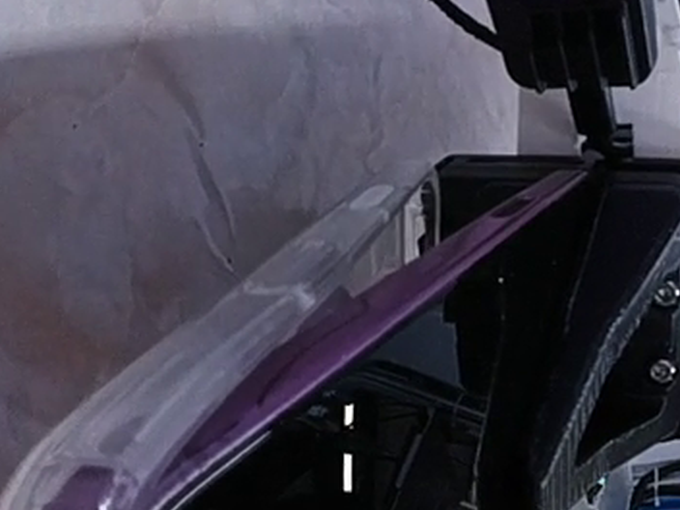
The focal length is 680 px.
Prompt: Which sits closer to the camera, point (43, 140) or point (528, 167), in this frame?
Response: The nearer one is point (43, 140).

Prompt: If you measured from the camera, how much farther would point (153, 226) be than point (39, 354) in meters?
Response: 0.035 metres.

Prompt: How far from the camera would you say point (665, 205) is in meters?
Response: Somewhere near 0.139 metres.

